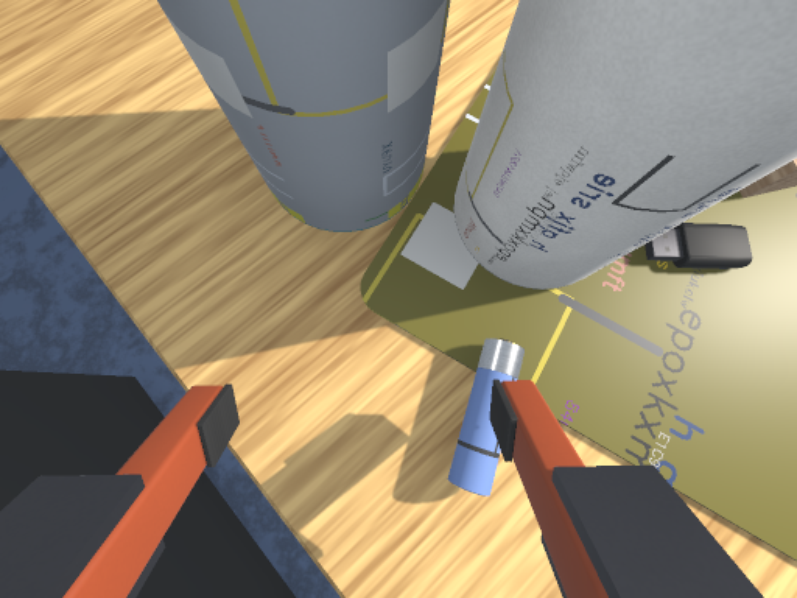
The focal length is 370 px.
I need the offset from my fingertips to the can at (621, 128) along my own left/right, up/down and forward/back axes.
It needs 4.8 centimetres to the right, 7.3 centimetres up and 2.4 centimetres back.
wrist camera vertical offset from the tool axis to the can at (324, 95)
Move 8.1 centimetres up.
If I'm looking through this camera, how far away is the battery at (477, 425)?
It's 12.3 centimetres away.
